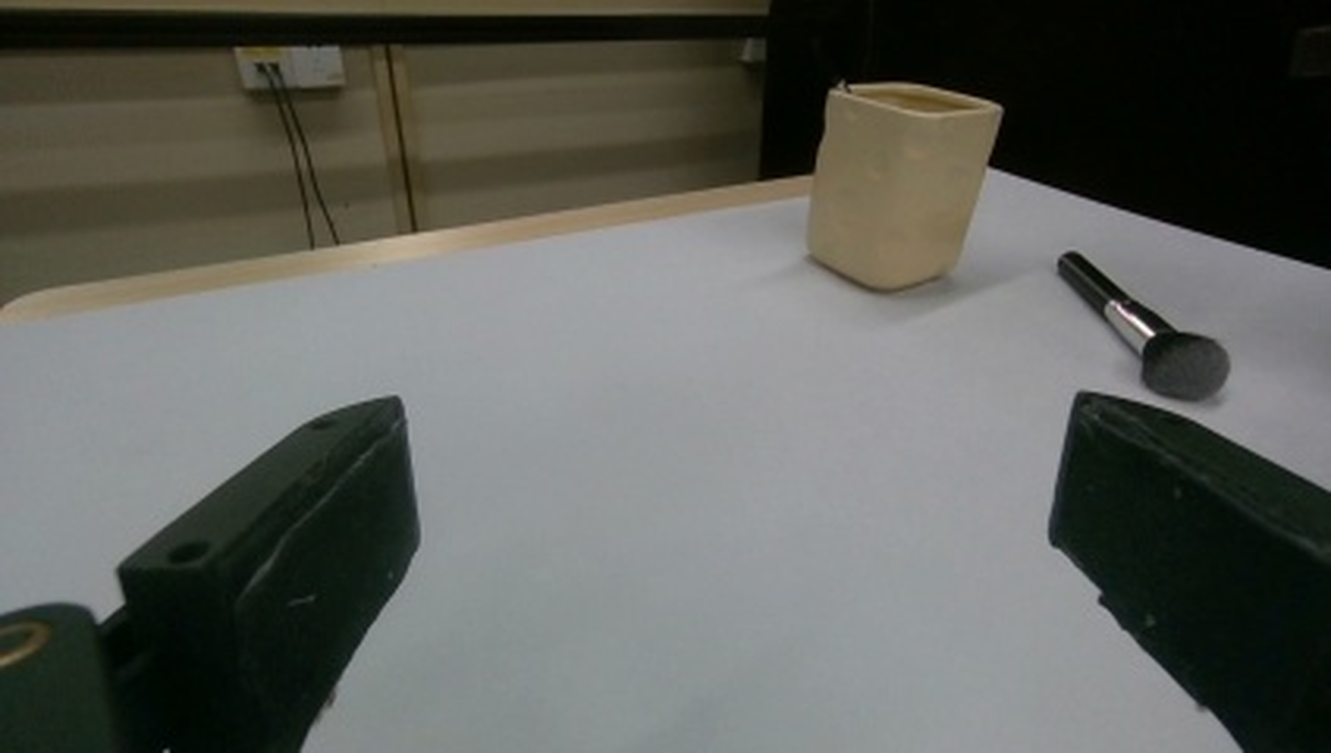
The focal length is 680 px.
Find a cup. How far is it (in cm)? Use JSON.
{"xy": [908, 133], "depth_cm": 37.0}
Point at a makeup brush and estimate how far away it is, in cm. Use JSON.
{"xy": [1185, 359], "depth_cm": 33.5}
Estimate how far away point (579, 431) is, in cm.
29.2
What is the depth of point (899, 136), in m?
0.373
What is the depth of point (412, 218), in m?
1.517
